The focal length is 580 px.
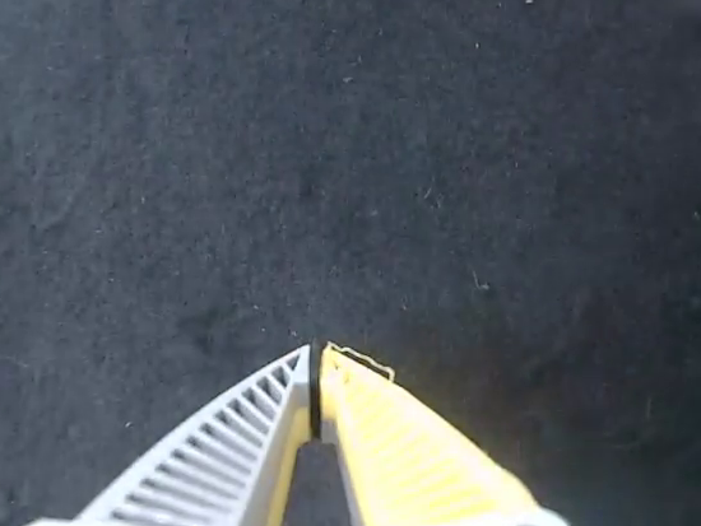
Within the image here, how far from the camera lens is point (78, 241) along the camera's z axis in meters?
0.176

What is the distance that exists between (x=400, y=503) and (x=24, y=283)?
14.2cm

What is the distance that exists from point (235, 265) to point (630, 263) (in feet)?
0.350

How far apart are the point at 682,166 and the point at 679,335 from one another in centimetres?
4.6

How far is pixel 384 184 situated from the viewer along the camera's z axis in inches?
6.55

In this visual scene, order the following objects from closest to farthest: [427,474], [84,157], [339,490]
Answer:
[427,474] < [339,490] < [84,157]

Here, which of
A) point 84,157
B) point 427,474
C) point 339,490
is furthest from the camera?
point 84,157

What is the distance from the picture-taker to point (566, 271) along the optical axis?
15.3 cm

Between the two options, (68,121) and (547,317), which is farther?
(68,121)

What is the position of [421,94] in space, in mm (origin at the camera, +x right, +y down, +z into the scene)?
(21, -50, 173)

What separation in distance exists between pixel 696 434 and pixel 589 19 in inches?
4.63

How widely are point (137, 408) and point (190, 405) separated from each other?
0.051 ft

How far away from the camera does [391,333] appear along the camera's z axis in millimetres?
155

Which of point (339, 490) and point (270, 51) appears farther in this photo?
point (270, 51)

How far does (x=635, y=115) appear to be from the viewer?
16.1 cm

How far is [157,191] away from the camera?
0.177 metres

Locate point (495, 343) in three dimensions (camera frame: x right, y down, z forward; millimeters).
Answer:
(37, 21, 150)

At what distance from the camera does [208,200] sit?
173 millimetres

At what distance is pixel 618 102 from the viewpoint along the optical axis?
0.535ft

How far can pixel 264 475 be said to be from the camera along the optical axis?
0.300 feet

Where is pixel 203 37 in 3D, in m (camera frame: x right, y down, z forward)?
(-0.048, -0.074, 0.190)

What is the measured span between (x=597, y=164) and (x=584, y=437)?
0.072 m
